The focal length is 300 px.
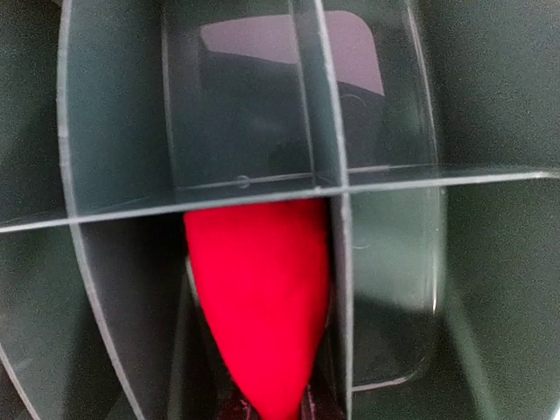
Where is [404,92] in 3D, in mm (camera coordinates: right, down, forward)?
(53, -48, 107)

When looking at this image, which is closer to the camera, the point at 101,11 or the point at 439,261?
the point at 101,11

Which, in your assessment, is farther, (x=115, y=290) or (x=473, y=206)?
(x=473, y=206)

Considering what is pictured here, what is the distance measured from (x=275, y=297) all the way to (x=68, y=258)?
4.11 inches

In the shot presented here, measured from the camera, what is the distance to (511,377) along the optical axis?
0.216ft

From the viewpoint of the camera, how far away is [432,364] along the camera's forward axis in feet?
0.395

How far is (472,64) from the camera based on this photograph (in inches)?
3.03

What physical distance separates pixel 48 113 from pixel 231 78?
0.284ft

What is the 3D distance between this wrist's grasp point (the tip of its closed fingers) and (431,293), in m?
0.077

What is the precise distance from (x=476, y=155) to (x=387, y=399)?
0.115 m

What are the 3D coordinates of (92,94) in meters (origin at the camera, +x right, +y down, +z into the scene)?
(-0.047, -0.030, 0.064)

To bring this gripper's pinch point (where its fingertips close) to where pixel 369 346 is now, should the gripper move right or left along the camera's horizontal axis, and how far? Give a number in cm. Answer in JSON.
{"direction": "right", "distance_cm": 4.3}

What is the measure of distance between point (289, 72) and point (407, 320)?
118mm

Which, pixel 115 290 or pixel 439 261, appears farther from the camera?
pixel 439 261

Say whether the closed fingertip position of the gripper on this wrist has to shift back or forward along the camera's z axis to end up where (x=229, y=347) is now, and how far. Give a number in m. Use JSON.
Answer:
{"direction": "back", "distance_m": 0.019}

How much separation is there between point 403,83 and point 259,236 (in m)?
0.088

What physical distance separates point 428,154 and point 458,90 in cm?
2.9

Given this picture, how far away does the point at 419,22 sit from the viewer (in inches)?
3.93

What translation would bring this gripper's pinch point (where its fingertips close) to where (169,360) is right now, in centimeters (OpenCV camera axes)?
(-3.8, 0.0, 0.2)

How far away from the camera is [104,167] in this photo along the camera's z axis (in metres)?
0.070

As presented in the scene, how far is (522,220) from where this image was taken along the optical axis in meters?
0.066

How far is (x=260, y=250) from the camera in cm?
7.2

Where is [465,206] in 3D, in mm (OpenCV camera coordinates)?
(72, -2, 97)

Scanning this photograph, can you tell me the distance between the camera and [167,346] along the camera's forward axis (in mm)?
93

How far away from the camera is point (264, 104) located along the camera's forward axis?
110mm
